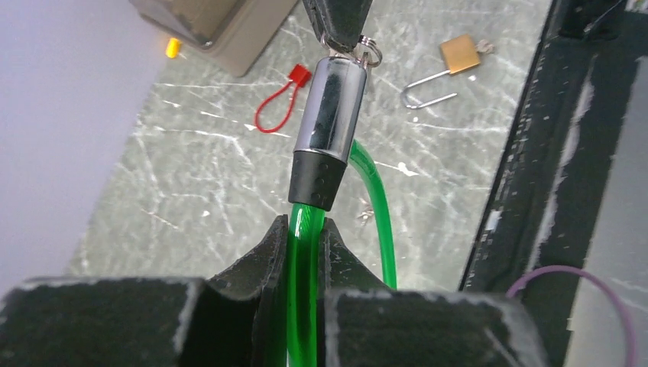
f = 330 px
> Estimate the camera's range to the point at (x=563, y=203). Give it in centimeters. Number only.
42.9
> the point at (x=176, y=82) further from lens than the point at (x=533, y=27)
yes
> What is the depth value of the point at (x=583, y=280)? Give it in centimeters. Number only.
40.4
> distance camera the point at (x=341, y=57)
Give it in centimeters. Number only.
12.7
